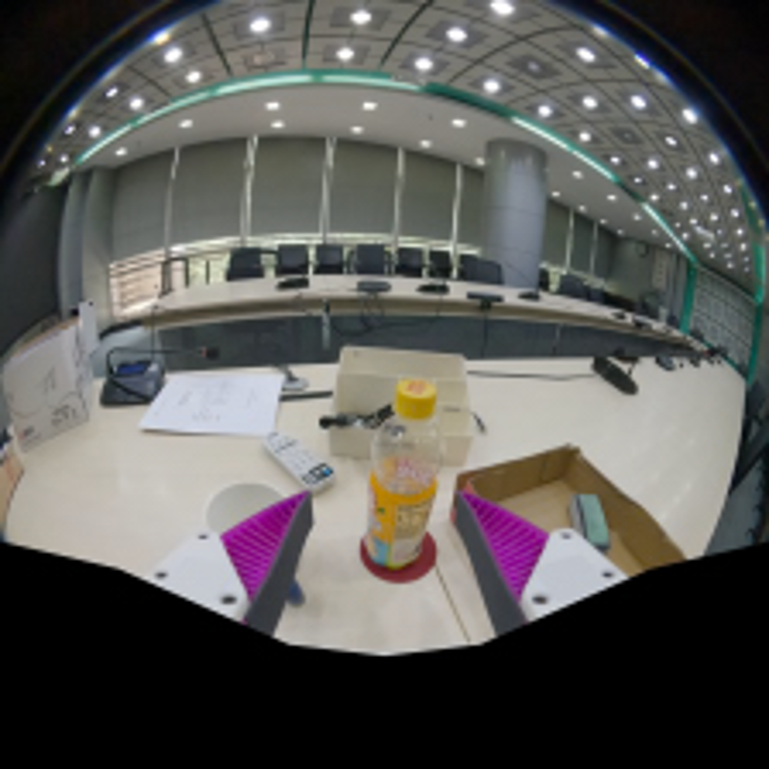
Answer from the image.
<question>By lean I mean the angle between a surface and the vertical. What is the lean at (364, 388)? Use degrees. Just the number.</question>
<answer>7</answer>
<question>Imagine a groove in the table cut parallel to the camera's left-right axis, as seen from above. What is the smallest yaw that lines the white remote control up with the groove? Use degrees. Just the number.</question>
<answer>42</answer>
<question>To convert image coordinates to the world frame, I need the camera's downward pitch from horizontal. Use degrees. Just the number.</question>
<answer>27</answer>
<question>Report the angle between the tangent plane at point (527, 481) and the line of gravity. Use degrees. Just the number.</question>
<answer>7</answer>
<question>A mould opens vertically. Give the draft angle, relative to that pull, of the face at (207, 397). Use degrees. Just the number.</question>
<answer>87</answer>
